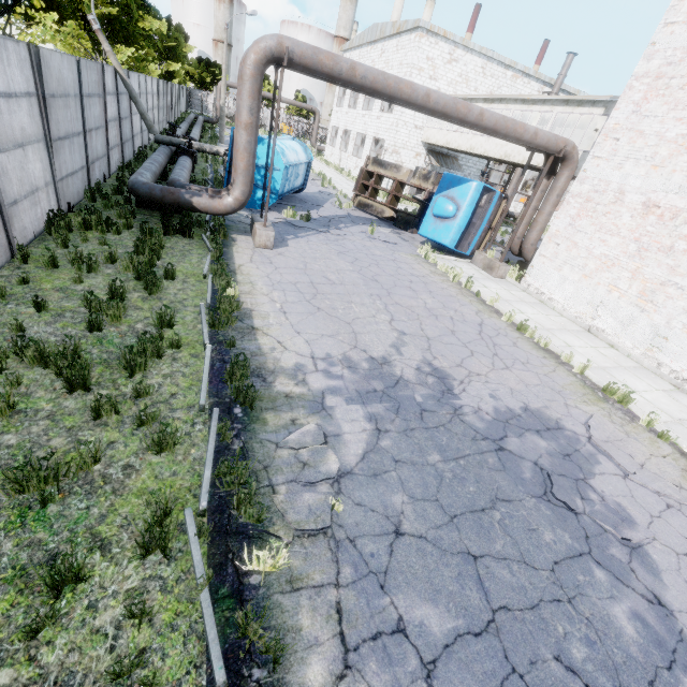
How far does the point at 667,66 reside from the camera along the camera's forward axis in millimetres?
10000

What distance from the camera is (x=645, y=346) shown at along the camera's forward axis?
10312 mm

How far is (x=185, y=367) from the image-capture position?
5.54 metres

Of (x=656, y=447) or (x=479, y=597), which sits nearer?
(x=479, y=597)

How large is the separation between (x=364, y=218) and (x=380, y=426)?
15.8 meters

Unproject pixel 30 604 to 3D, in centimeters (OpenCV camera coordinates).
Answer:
(-253, 211, 278)

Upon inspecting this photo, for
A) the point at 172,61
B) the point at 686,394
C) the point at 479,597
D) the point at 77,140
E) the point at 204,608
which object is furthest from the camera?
the point at 172,61

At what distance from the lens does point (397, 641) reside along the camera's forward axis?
3.14 meters

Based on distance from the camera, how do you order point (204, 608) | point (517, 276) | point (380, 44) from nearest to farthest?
point (204, 608) < point (517, 276) < point (380, 44)

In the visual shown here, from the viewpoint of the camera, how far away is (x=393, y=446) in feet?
16.9

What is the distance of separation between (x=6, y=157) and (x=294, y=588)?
929 cm

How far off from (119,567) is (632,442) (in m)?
8.46

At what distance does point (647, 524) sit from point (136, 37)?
34.3 metres

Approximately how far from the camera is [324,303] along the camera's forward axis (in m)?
8.74

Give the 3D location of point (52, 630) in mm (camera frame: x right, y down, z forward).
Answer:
(-2275, 2242, 2682)

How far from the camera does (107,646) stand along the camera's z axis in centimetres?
268

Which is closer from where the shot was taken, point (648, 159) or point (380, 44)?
point (648, 159)

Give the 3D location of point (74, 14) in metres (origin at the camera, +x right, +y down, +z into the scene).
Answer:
(-16.83, -20.59, 21.50)

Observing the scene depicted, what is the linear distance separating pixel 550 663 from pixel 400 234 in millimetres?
16797

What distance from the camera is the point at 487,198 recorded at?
1490 cm

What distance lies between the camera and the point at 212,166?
21219 millimetres

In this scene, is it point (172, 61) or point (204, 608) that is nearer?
point (204, 608)

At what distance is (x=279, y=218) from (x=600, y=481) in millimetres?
13630
